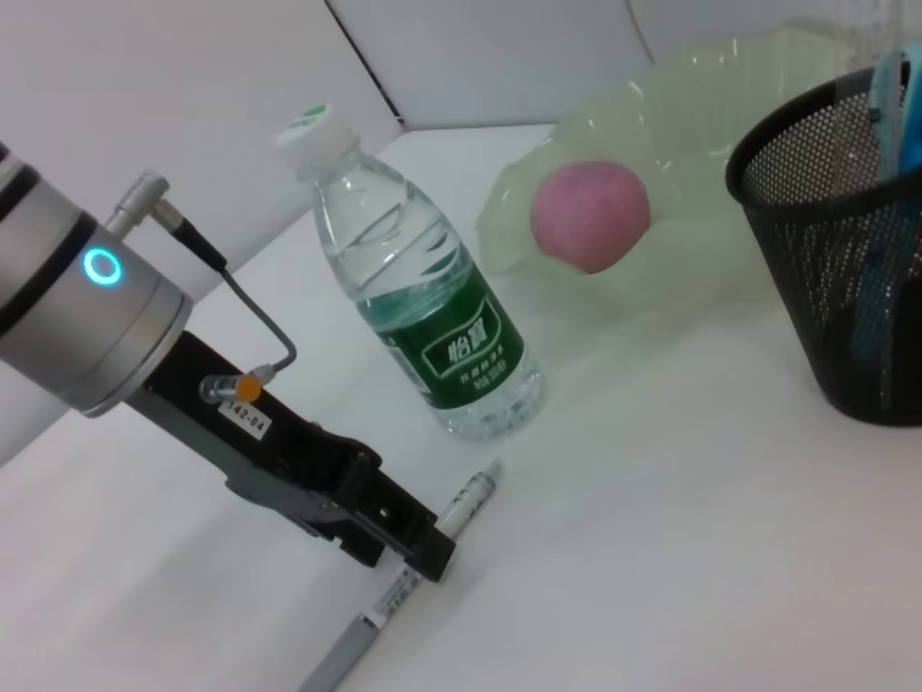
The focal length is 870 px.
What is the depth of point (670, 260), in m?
0.41
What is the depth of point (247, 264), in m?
0.87
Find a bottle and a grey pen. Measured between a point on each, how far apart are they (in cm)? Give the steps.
Bottle: at (398, 258), depth ≈ 38.8 cm
Grey pen: at (360, 635), depth ≈ 37.3 cm
Gap in the image plane ≈ 16.3 cm
Depth gap = 38.8 - 37.3 = 1.5 cm
Straight-line distance = √(gap in the image plane² + depth gap²) = √(16.3² + 1.5²) = 16.4 cm
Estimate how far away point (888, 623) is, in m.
0.27
